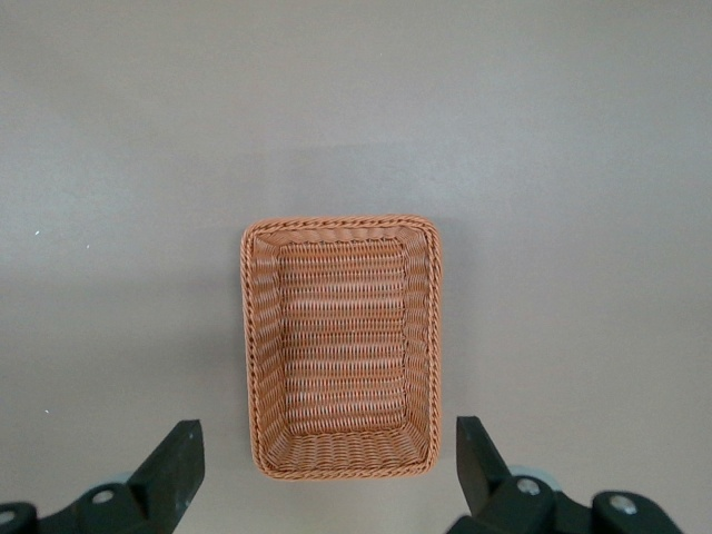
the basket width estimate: 23.9cm
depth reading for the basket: 57.8cm
